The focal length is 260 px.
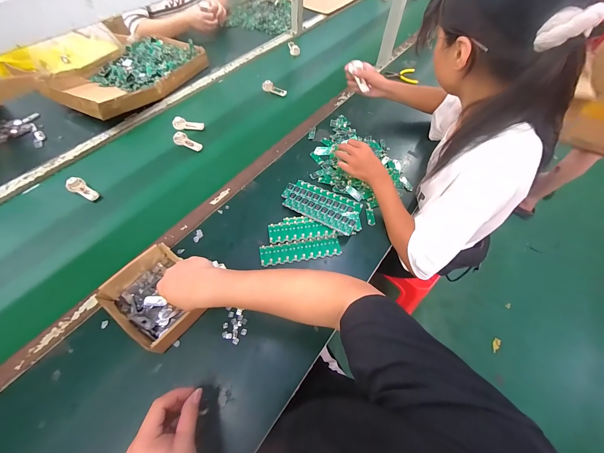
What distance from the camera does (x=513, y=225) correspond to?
4.730 feet

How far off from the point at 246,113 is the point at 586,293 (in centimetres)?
156.3

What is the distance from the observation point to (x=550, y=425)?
3.388ft

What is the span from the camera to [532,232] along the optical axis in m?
1.34

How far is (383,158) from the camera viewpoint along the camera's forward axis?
73.8cm

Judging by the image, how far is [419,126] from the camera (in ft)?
2.72

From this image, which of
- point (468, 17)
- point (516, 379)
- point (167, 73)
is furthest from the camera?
point (516, 379)

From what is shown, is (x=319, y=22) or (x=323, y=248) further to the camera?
(x=319, y=22)

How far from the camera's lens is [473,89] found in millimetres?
456

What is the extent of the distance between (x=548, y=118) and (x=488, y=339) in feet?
3.40

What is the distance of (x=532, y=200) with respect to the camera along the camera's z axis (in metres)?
1.31

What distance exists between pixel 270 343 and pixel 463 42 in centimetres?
60.8

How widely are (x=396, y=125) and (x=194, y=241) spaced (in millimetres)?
706

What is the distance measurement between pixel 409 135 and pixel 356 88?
0.22 metres

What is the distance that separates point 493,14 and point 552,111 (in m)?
0.17

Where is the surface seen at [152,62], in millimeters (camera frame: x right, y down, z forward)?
(-527, -577, 916)

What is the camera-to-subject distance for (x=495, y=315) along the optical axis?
1.33 metres

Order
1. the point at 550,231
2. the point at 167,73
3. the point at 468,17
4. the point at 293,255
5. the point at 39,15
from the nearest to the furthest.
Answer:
1. the point at 39,15
2. the point at 468,17
3. the point at 293,255
4. the point at 167,73
5. the point at 550,231

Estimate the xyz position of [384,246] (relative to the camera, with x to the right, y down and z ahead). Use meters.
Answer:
(0.194, 0.047, 0.613)

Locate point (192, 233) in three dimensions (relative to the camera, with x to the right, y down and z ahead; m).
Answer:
(-0.257, 0.017, 0.607)

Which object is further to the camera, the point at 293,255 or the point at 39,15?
the point at 293,255

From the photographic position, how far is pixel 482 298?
4.630ft

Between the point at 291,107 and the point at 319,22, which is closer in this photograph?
the point at 291,107
